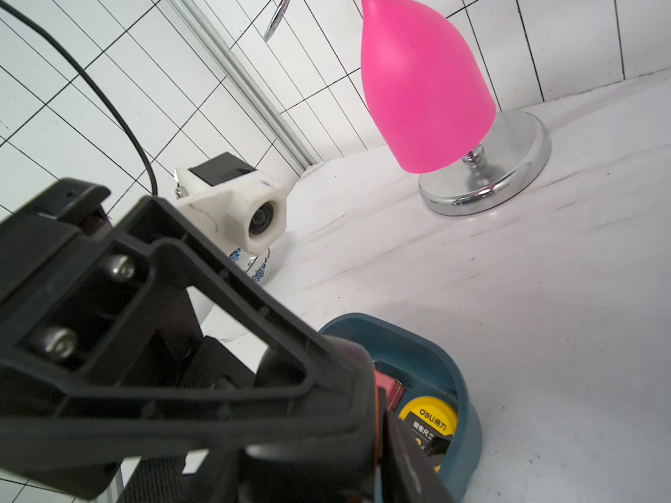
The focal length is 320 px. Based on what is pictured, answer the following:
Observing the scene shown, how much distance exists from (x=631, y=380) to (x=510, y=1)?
0.39m

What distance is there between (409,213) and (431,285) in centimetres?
13.0

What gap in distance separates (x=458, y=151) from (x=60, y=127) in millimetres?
642

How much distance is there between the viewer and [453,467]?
19.6 cm

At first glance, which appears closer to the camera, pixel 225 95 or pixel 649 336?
pixel 649 336

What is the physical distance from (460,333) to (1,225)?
1.030ft

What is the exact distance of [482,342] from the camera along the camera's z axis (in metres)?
0.29

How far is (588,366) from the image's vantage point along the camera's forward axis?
0.23m

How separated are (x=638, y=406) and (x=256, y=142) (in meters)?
0.76

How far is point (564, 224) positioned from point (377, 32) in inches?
9.22

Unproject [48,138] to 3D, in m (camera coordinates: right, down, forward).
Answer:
(-0.489, -0.180, 0.505)

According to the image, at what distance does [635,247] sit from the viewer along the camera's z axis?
0.26m

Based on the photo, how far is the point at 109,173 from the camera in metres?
0.57

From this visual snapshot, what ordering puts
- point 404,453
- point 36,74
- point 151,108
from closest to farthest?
point 404,453 → point 36,74 → point 151,108

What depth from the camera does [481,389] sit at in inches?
10.41

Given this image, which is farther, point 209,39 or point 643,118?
point 209,39

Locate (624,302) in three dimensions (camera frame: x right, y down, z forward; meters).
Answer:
(0.208, 0.035, 0.244)

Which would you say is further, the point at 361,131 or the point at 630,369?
the point at 361,131

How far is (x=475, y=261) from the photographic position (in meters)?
0.34

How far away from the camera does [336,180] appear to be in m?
0.67

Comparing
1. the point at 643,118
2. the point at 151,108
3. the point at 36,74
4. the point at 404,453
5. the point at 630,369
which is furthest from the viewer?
the point at 151,108

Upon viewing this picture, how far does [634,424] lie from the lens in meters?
0.20

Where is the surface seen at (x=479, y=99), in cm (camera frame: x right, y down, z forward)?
(10.3, -10.2, 23.7)
